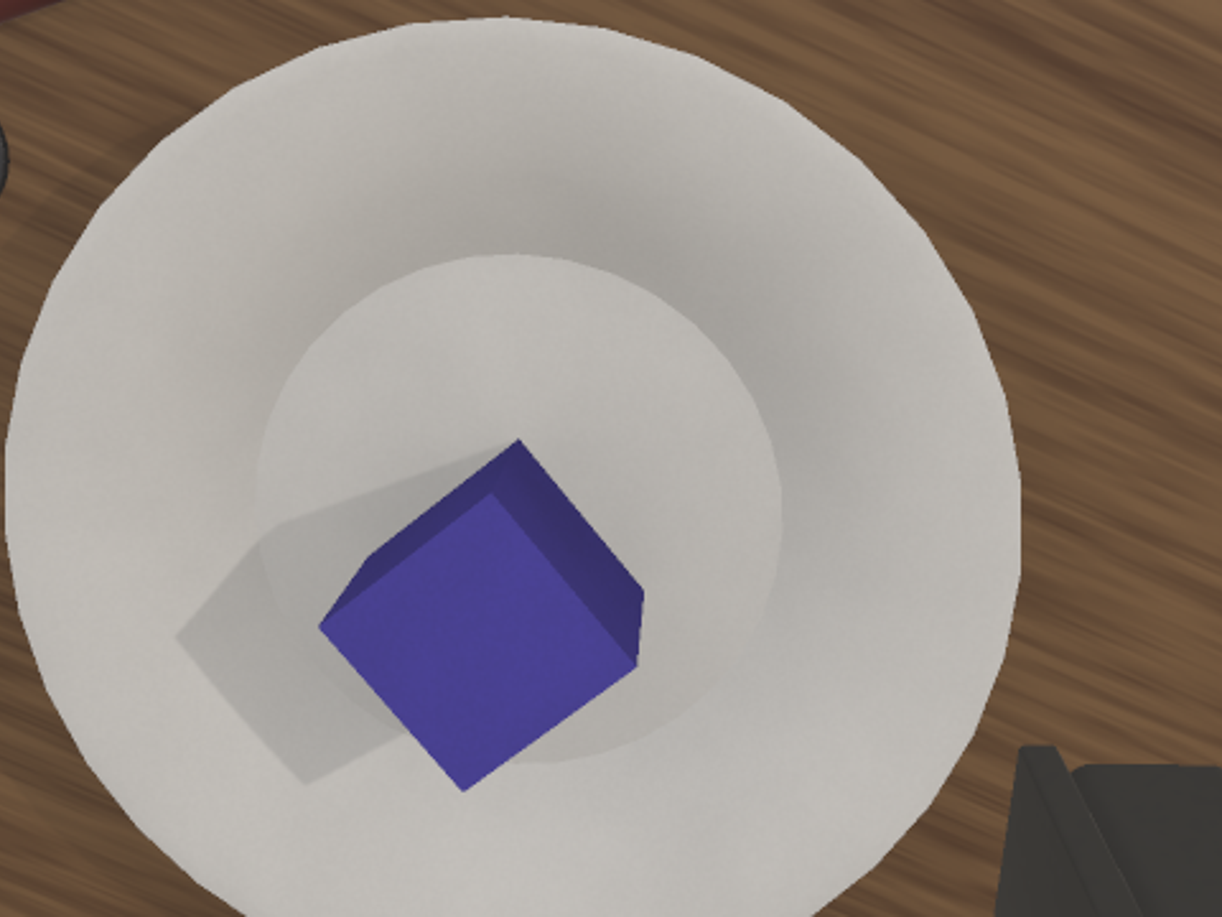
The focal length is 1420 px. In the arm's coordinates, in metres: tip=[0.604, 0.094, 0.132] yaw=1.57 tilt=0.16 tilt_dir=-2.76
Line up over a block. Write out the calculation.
Block: pixel (490, 617)
Spot straight below the gripper: (585, 392)
Gap right in the picture ~ -0.010 m
Gap up in the picture ~ -0.024 m
Picture right, in the arm's axes = (cos(yaw), sin(yaw)) = (cos(1.57), sin(1.57)) = (0.001, 1.000)
Picture up, in the arm's axes = (-sin(yaw), cos(yaw)) = (-1.000, 0.001)
Move = gap right * picture right + gap up * picture up = -0.010 * (0.001, 1.000) + (-0.024) * (-1.000, 0.001) = (0.024, -0.010) m
New position = tip + move = (0.604, 0.094) + (0.024, -0.010) = (0.628, 0.084) m
Length of the move = sqrt(0.024**2 + (-0.010)**2) = 0.026 m
Lined up before the move (within 0.02 m)? 0.026 >= 0.02, so no
